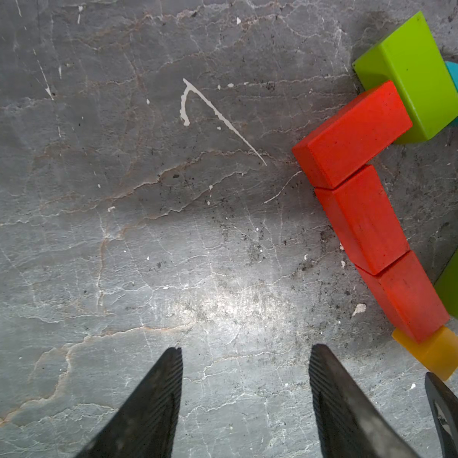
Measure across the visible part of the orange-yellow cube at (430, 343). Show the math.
Real span ≈ 2.9 cm
Opposite edges: (416, 359), (446, 327)
Span in the image = √((446 − 416)² + (359 − 327)²) = 44 px
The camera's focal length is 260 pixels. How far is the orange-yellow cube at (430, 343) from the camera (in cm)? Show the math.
Distance from the camera = focal length × real span / span in the image = 260 × 2.9 / 44 = 17.1 cm
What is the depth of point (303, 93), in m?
0.17
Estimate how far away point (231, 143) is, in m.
0.16
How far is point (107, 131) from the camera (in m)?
0.15
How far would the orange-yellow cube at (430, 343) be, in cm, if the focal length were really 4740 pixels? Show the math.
Distance from the camera = focal length × real span / span in the image = 4740 × 2.9 / 44 = 312.4 cm
